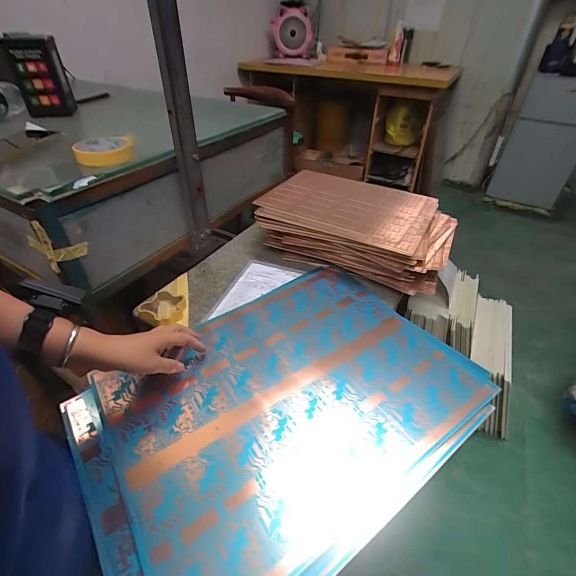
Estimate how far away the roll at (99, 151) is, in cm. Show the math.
Endpoints: (71, 150), (133, 145)
Physical size ≈ 10.2 cm
Apparent size = √((133 - 71)² + (150 - 145)²) = 62 px
Focal length ≈ 340 px
Depth = focal length × physical size / apparent size = 340 × 10.2 / 62 = 55.9 cm
